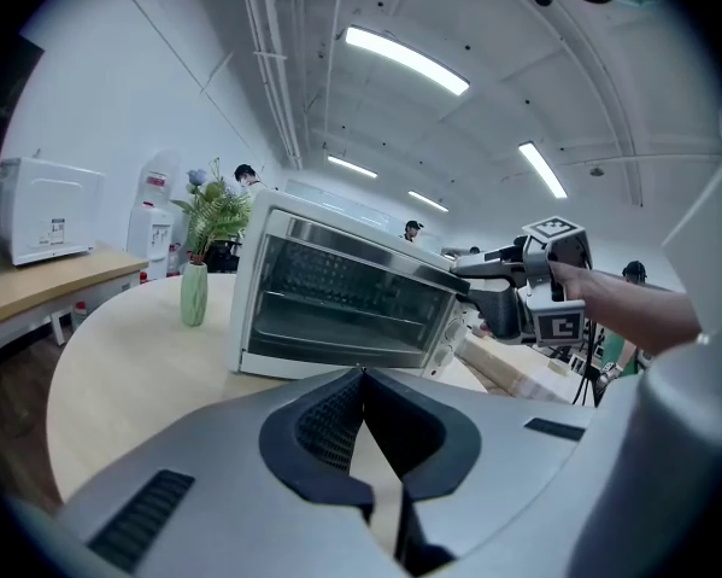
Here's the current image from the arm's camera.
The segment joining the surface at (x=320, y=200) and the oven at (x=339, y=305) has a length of 5485 mm.
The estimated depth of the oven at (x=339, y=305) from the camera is 272 mm.
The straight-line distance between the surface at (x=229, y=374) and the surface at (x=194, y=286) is 181 mm.
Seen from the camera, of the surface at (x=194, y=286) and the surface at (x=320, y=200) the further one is the surface at (x=320, y=200).
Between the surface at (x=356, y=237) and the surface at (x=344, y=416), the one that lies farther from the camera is the surface at (x=356, y=237).
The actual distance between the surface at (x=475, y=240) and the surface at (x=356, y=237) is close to 6231 mm.
